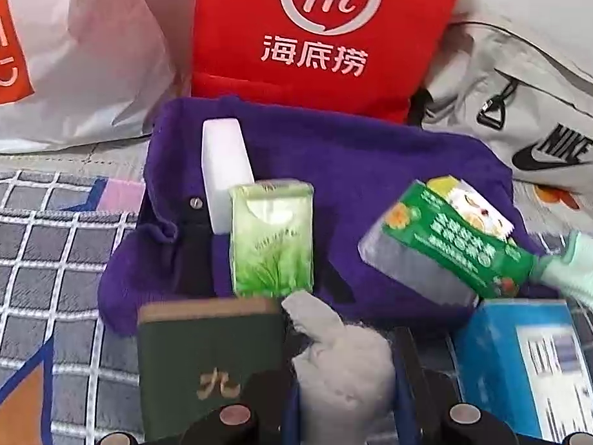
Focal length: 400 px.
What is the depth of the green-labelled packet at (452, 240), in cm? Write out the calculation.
Physical size ~ 12.5 cm
Edge pixels: (396, 204), (520, 285)
Size in pixels = sqrt((520 - 396)**2 + (285 - 204)**2) = 148 px
Depth = focal length * physical size / size in pixels = 400 * 12.5 / 148 = 33.8 cm
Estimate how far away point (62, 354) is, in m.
0.198
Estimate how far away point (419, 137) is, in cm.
39.9
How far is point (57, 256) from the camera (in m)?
0.237
